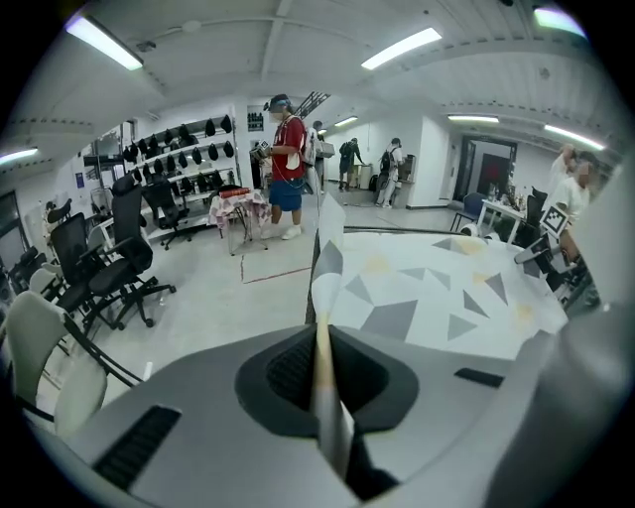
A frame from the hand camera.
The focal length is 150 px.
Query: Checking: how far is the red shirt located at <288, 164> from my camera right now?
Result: Roughly 1.39 metres.
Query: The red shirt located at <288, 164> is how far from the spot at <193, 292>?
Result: Roughly 1.57 metres.
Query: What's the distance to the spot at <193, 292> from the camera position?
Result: Roughly 1.14 metres.
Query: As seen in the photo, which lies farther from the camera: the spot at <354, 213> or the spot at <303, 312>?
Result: The spot at <354, 213>.
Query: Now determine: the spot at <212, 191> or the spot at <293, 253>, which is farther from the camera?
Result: The spot at <212, 191>.
